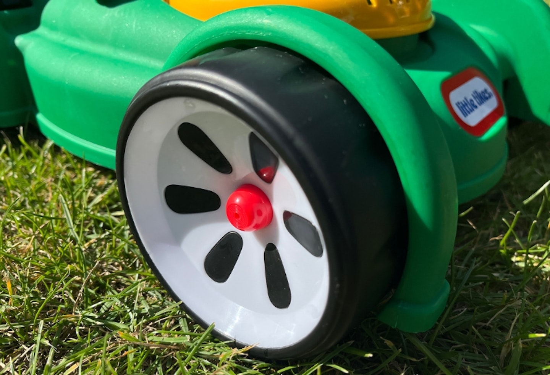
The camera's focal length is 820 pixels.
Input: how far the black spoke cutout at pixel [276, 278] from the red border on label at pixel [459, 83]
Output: roughly 6.5 inches
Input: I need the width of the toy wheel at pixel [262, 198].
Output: roughly 5.8 inches
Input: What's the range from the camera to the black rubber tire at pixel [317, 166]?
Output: roughly 13.5 inches
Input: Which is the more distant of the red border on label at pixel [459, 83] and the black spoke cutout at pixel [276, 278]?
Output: the red border on label
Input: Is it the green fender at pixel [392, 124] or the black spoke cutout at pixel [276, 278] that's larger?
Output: the green fender
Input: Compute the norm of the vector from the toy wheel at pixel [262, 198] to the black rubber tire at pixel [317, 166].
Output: roughly 2.5 inches
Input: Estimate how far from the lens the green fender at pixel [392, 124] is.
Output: roughly 14.0 inches
